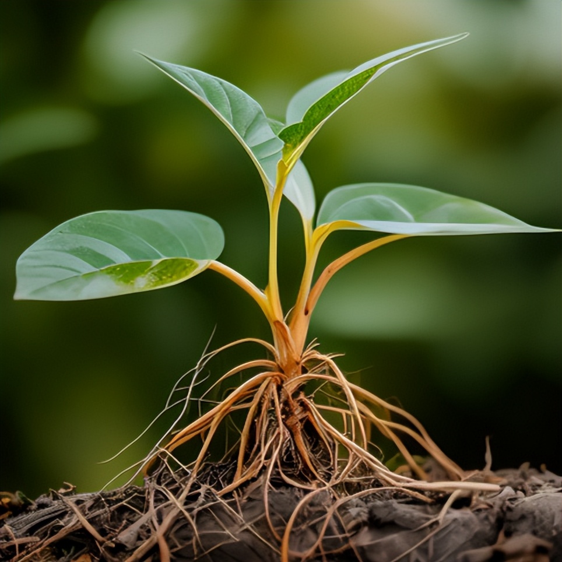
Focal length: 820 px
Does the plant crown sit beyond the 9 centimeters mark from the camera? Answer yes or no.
yes
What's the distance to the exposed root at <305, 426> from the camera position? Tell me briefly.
Approximately 22.8 centimeters.
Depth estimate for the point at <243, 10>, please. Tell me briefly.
Somewhere near 27.9 centimeters.
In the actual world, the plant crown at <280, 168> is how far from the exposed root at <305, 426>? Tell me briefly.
7.2 centimeters
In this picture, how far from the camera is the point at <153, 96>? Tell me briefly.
Somewhere near 27.8 centimeters.
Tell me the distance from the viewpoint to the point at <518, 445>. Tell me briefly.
27.7 centimeters from the camera.
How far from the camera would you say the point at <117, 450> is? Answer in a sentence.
It's roughly 27.2 centimeters from the lens.
